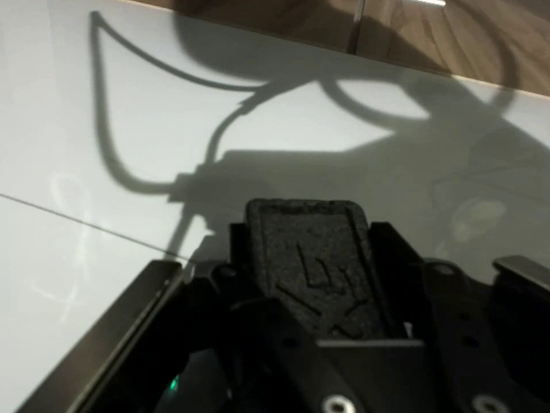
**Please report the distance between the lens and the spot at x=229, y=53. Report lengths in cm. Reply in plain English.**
The depth of the spot at x=229, y=53 is 42.7 centimetres.

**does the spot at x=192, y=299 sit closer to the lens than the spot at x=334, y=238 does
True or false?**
true

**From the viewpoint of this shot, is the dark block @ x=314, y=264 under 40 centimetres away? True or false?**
true

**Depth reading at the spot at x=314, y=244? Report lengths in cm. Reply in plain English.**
Relative to the camera, the spot at x=314, y=244 sits at a depth of 16.0 centimetres.

